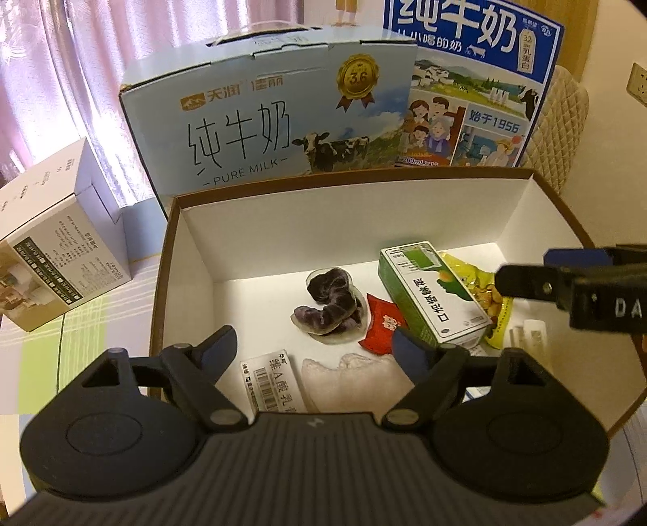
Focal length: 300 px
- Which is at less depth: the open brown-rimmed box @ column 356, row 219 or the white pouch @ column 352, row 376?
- Looks like the white pouch.
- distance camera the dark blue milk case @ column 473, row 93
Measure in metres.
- 0.299 metres or so.
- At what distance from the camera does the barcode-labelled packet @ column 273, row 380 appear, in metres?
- Its depth is about 0.212 metres.
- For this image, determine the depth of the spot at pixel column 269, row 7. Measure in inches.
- 31.8 inches or so.
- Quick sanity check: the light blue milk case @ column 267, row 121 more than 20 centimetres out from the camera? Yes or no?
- yes
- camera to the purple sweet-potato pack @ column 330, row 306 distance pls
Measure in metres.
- Approximately 0.239 metres.
